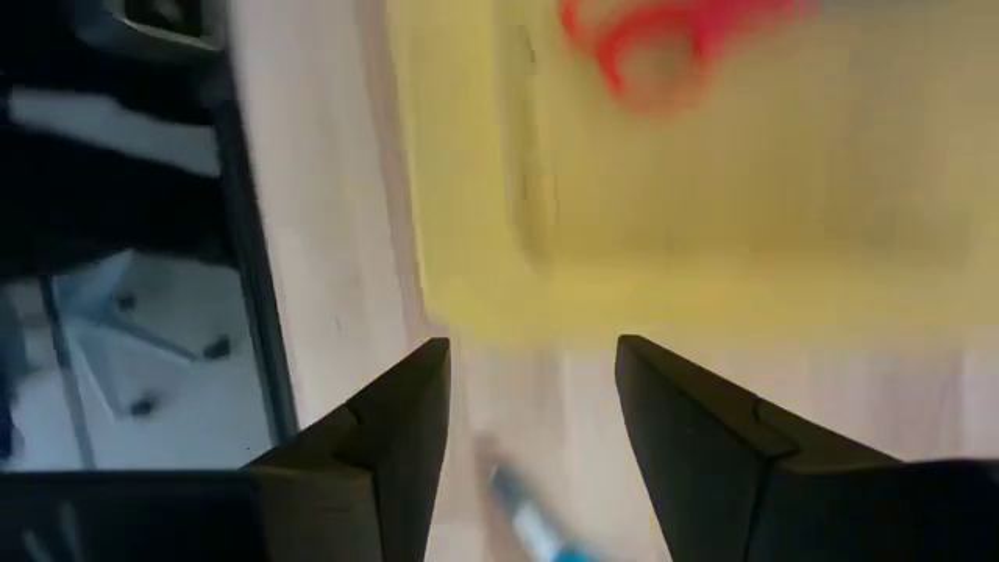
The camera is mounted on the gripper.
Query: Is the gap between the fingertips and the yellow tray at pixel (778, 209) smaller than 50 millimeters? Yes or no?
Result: no
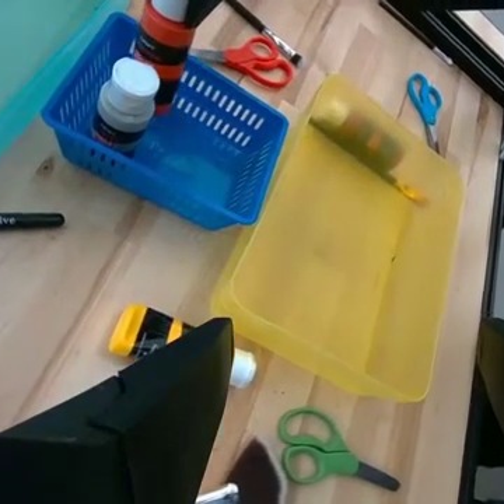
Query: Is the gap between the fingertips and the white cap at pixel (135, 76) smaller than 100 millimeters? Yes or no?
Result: no
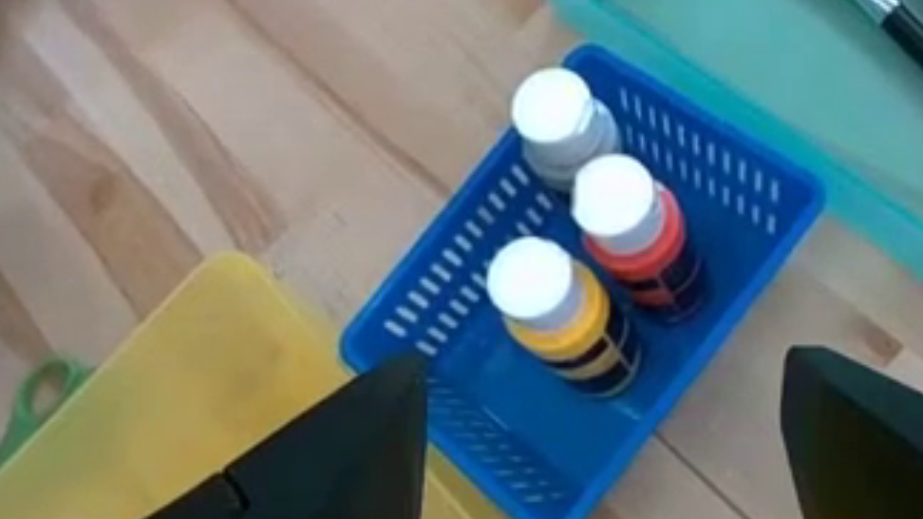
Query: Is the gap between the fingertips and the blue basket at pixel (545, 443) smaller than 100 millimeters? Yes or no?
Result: no
